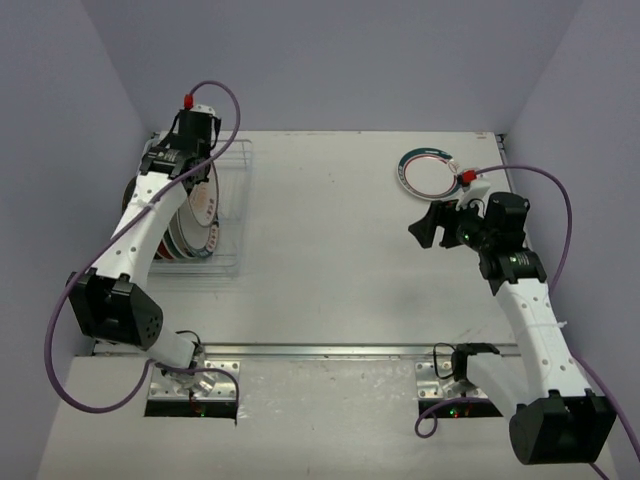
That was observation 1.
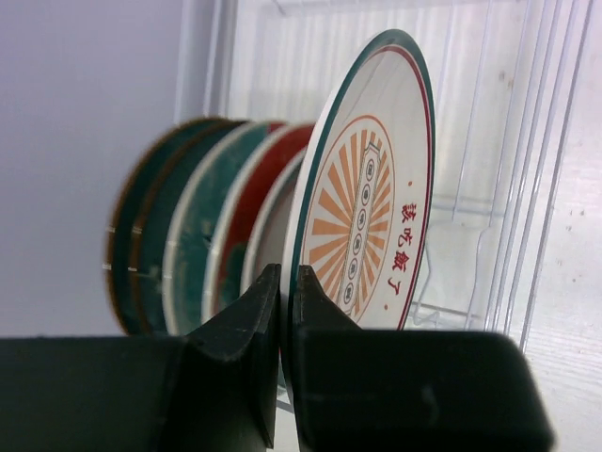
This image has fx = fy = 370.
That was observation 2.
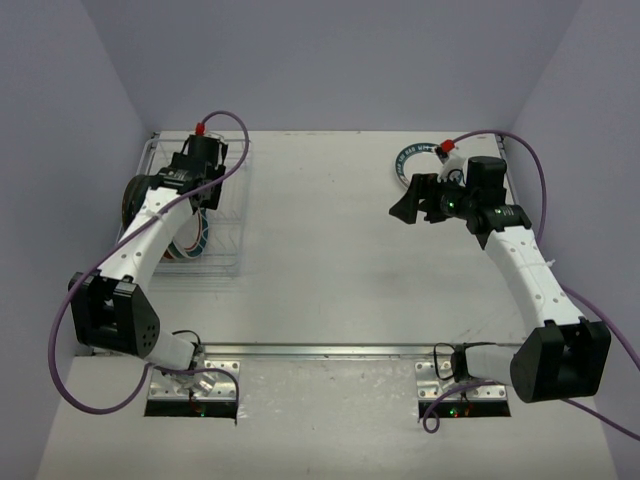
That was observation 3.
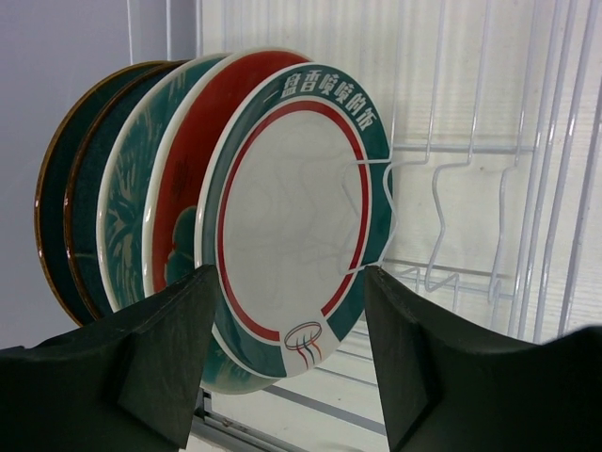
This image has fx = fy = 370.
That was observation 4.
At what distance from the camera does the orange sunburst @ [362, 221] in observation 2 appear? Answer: 20.4 cm
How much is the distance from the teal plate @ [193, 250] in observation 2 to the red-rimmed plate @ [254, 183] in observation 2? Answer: 6.1 cm
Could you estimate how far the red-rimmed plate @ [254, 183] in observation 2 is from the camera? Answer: 21.2 cm
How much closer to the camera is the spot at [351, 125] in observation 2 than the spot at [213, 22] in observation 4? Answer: 21.1 cm
